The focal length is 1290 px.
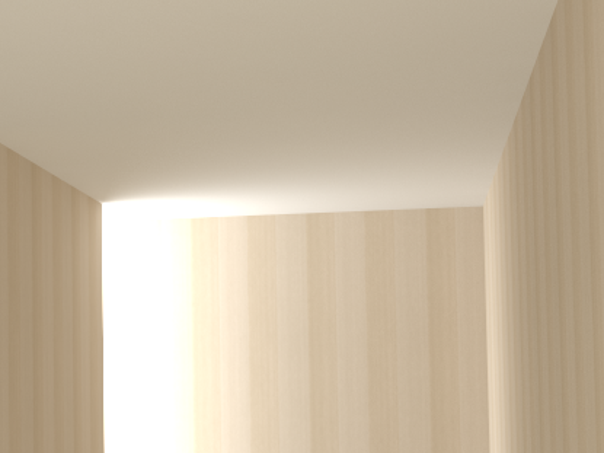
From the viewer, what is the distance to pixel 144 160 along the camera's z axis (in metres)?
5.29

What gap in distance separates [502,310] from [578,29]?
271cm

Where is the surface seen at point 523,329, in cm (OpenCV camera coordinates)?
(75, 36, 452)

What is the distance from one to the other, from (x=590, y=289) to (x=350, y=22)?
3.39ft

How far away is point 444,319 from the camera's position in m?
6.83

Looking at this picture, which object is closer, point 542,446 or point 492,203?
point 542,446

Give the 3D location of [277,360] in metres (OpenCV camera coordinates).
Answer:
(-0.13, 0.71, 6.87)

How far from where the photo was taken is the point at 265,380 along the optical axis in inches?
270

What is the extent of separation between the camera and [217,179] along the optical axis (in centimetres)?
581

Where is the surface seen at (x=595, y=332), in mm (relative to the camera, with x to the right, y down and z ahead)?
(602, 222, 2729)

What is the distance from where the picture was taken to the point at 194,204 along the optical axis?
257 inches

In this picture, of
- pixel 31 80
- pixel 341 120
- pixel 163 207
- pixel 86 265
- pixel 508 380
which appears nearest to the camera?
pixel 31 80

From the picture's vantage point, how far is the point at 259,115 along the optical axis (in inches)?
178

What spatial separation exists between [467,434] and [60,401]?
229 centimetres

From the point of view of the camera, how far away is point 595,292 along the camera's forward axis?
2.72 metres

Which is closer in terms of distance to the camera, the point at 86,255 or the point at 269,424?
the point at 86,255

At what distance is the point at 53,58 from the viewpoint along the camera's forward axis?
3666 mm

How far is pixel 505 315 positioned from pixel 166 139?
158 cm

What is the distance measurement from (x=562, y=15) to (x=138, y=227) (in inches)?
162

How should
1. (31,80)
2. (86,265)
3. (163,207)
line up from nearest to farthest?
1. (31,80)
2. (86,265)
3. (163,207)

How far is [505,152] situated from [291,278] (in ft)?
6.60

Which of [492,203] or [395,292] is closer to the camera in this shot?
[492,203]

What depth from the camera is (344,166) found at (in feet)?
18.3
